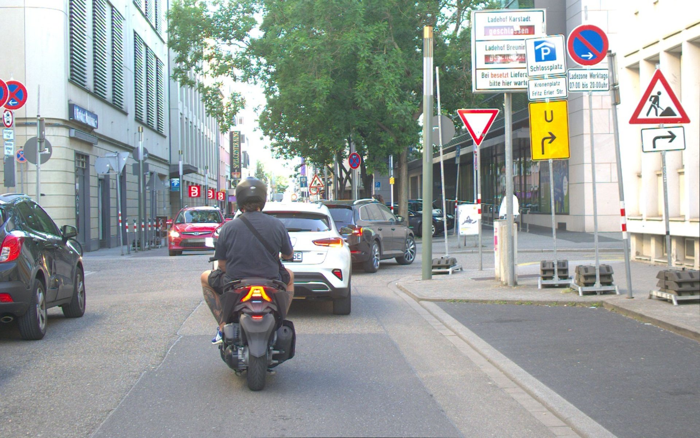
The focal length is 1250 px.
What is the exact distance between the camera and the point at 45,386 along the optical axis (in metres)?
10.4

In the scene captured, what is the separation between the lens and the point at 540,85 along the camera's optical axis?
19043 millimetres

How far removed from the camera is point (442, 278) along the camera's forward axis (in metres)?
22.7

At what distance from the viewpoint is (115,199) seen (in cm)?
4919

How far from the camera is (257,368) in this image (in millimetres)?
9866

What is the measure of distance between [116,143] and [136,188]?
6.23 meters

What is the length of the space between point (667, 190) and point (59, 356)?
14.1m

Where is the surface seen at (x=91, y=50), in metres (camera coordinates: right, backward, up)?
(-8.78, -42.78, 5.57)

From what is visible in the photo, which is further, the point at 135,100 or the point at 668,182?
the point at 135,100

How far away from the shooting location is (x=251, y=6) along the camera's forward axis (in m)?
41.1

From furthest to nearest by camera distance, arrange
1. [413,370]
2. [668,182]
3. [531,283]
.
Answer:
[668,182] → [531,283] → [413,370]

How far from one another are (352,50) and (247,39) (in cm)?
499

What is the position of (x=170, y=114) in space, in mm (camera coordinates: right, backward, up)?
(-9776, -69041, 5477)

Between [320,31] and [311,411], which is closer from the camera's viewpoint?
[311,411]

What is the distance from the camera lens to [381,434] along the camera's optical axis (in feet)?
27.1

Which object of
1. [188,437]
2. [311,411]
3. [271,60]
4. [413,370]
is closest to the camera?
[188,437]

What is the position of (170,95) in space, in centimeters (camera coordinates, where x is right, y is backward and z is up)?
(-980, -6907, 656)

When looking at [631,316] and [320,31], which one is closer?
[631,316]

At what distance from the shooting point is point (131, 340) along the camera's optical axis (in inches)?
540

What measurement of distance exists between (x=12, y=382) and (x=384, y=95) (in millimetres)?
27523

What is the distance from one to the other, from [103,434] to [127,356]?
416 cm

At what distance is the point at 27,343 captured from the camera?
541 inches

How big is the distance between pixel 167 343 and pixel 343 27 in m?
25.9
